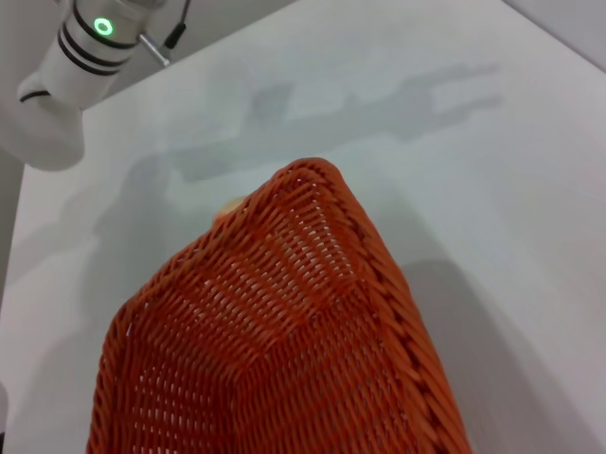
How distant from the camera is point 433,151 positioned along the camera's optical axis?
1.674 ft

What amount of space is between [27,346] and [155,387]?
0.755ft

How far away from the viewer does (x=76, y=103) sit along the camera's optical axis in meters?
0.509

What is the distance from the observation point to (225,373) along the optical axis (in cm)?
45.4

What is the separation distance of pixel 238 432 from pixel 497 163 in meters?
0.295

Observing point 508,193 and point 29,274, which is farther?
point 29,274

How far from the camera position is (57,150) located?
0.535 meters

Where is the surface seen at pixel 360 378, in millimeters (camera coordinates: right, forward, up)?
(35, 399, -105)

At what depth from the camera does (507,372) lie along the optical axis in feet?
1.207

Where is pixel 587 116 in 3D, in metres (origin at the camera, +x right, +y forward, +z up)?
(0.226, 0.470, 0.091)

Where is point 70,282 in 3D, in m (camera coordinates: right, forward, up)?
(-0.244, 0.591, -0.055)

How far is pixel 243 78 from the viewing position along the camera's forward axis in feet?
2.353

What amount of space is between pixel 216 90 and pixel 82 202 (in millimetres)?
213

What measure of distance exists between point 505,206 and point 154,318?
10.85 inches

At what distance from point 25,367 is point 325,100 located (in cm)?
39.8

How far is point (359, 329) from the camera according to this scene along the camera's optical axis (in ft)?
1.401

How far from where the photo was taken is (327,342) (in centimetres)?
43.2

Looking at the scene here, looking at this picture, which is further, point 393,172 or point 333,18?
point 333,18

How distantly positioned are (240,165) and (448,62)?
236mm

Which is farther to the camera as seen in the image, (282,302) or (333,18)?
(333,18)

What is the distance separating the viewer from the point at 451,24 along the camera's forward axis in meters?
0.624
